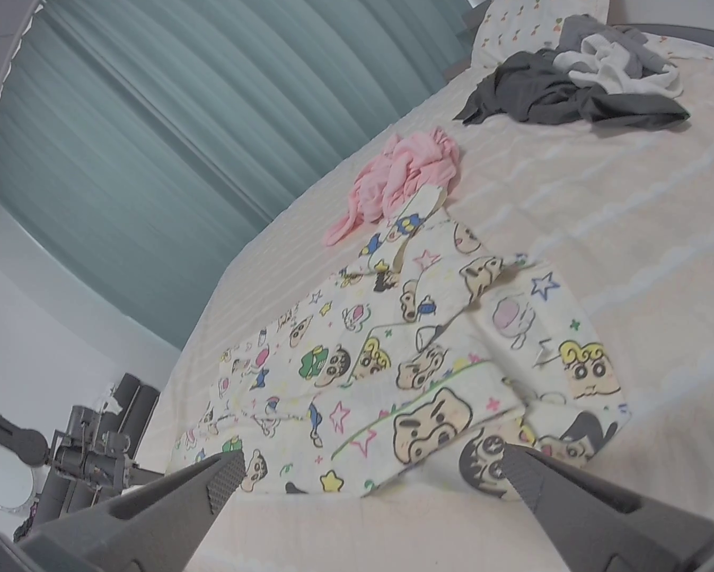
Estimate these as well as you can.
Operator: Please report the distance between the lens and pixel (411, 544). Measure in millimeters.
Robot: That's 131 millimeters.
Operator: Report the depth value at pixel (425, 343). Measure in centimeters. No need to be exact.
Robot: That's 23 centimeters.
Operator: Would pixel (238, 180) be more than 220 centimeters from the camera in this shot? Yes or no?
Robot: no
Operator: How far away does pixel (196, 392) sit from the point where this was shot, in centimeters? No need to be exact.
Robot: Close to 59 centimeters.
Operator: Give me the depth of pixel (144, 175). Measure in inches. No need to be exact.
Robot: Somewhere near 57 inches.
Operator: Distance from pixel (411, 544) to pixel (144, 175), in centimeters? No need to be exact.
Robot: Around 209 centimeters, point to point.
